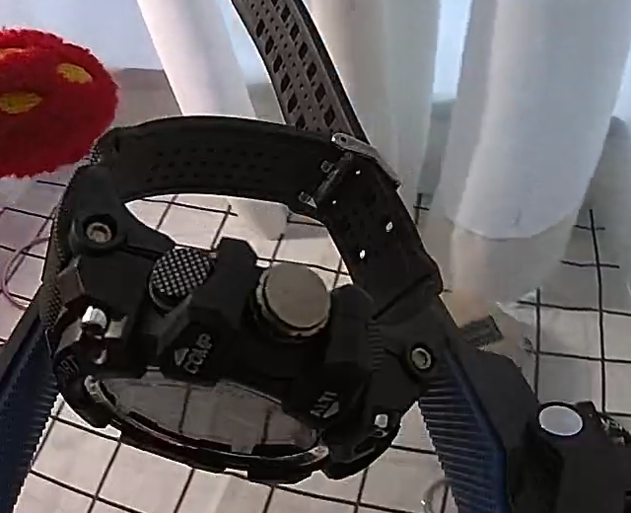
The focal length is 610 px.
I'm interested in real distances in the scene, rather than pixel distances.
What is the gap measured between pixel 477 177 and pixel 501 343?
95 mm

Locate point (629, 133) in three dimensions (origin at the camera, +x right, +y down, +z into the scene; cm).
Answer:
(22.2, -7.6, 37.7)

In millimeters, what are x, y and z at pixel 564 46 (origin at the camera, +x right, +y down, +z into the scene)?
(117, -91, 250)

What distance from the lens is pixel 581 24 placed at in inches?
9.58

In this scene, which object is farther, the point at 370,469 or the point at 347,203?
the point at 370,469

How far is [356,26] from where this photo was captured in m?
0.264

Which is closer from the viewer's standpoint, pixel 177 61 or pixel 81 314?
pixel 81 314

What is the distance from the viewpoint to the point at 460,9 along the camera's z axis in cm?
35.8

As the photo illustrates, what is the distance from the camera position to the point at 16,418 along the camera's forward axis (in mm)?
83

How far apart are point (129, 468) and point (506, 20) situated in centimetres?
30.8

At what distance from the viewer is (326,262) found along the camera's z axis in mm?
422

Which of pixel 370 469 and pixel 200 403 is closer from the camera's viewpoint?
pixel 200 403

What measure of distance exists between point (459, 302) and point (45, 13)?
37.4cm

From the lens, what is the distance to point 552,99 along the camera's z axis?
10.74 inches

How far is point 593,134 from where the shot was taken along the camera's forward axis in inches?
12.21

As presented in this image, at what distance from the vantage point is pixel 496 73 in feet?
0.885

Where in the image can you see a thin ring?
(434, 498)

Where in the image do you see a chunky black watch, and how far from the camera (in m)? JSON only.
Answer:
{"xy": [233, 323], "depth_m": 0.082}

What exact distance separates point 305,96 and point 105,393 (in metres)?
0.083
